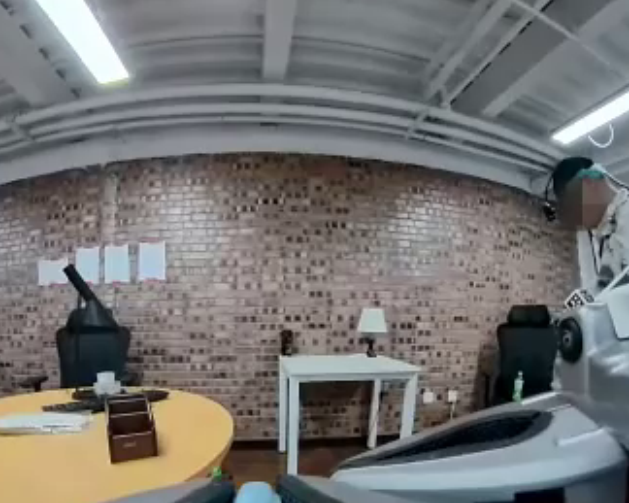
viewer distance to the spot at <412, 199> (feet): 9
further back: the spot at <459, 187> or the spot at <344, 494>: spot at <459, 187>
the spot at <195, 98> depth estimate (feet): 7
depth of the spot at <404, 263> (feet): 8
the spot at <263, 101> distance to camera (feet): 7
